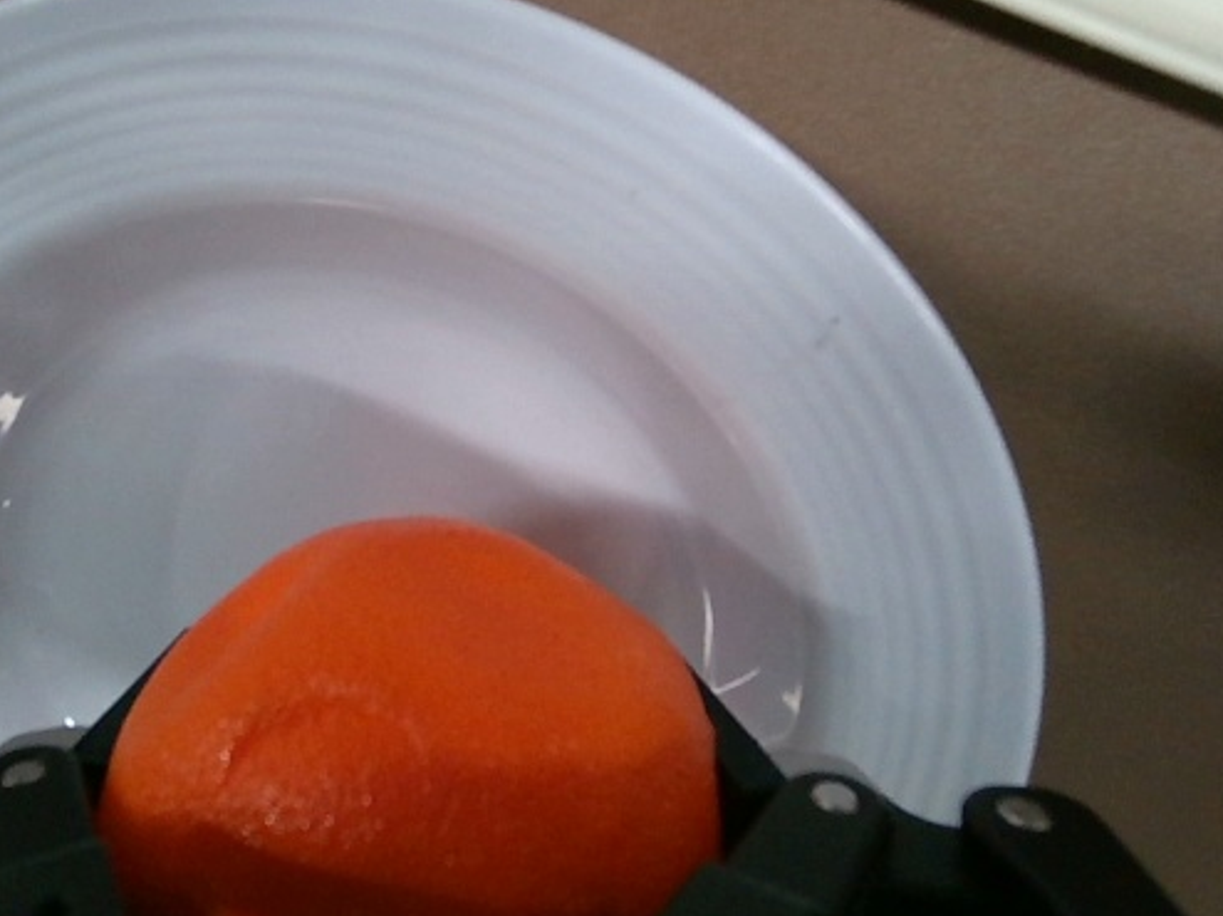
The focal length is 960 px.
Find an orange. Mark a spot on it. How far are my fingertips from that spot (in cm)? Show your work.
Where the fingertips would meet: at (435, 702), depth ≈ 16.4 cm
Orange: at (414, 714), depth ≈ 9.7 cm
Forward = object depth - fingertip depth = 9.7 - 16.4 = -6.7 cm
Right of the fingertips ≈ 0.2 cm
Down from the fingertips ≈ -2.4 cm
Straight-line distance = √(forward² + right² + down²) = √((-6.7)² + 0.2² + (-2.4)²) = 7.1 cm
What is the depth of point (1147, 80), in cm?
13.7
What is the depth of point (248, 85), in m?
0.122
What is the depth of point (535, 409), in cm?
15.2
